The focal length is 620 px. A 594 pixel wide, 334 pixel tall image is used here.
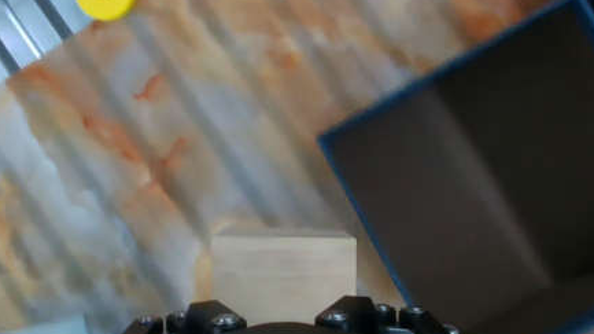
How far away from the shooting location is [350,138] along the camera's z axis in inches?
14.70

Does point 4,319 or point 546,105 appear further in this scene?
point 4,319

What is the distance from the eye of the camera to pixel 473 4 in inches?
14.51

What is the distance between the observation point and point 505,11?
368 mm

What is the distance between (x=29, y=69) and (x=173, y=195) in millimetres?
119

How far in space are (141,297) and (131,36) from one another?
0.162 m

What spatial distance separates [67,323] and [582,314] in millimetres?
287

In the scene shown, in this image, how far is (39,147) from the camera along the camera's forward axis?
0.384m

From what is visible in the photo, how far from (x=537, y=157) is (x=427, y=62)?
8.5 centimetres

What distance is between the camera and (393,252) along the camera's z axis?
0.377m

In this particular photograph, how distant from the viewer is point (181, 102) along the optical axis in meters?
0.379

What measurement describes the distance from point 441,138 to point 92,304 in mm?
238

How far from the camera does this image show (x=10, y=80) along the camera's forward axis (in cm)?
38.2

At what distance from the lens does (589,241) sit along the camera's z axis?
370 mm

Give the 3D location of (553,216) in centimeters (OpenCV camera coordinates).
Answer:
(15.1, 2.9, 37.1)

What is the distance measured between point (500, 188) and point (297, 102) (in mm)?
132

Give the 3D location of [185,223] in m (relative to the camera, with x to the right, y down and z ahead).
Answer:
(-0.069, 0.035, 0.383)

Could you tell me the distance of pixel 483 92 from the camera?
369 millimetres

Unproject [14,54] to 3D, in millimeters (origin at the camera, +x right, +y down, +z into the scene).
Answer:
(-177, -70, 383)
